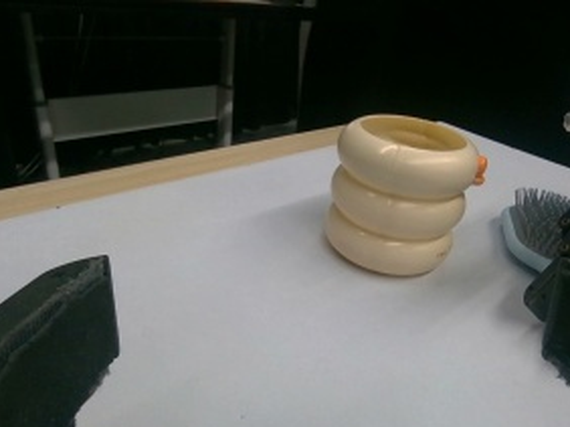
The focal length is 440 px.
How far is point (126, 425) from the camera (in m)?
0.206
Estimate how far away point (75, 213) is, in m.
0.359
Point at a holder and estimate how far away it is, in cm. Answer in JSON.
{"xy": [395, 191], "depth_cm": 29.6}
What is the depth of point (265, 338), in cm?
26.5
